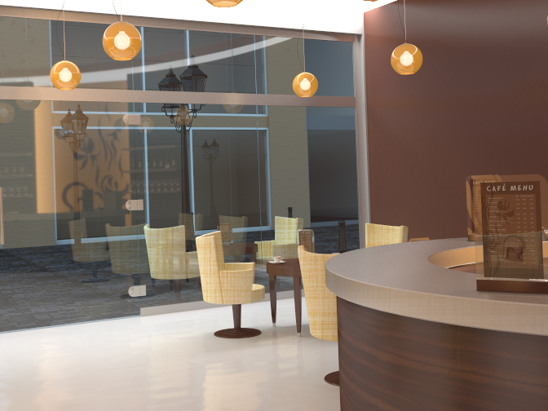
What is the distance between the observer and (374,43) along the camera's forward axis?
9697 mm

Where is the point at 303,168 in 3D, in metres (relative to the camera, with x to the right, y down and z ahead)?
(0.39, -0.49, 9.53)

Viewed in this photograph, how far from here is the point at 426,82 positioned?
29.1ft

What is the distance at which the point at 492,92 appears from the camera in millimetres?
7889

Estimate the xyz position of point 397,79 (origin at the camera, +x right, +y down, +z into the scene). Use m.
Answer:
(1.60, -1.63, 9.33)

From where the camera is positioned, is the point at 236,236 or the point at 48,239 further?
the point at 236,236

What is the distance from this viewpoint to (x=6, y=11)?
7618 mm

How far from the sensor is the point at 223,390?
5379mm

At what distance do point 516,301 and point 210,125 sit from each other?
675 cm

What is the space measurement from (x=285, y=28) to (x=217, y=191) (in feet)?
7.59

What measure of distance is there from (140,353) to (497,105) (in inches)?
178

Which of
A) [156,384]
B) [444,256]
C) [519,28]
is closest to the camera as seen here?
[444,256]

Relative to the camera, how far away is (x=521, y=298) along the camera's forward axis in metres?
2.46

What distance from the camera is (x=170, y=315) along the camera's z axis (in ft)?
27.8

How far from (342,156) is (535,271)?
7.32 meters

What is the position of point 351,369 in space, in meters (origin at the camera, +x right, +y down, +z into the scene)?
(0.34, 0.73, 3.27)

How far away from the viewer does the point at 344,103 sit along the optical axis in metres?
9.83

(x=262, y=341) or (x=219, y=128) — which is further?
(x=219, y=128)

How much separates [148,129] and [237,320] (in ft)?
8.52

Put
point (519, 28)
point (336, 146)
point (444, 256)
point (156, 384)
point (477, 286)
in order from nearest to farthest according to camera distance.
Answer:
point (477, 286) → point (444, 256) → point (156, 384) → point (519, 28) → point (336, 146)

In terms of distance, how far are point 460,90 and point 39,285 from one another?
5216mm

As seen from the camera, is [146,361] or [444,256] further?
[146,361]

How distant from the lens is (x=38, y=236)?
785cm
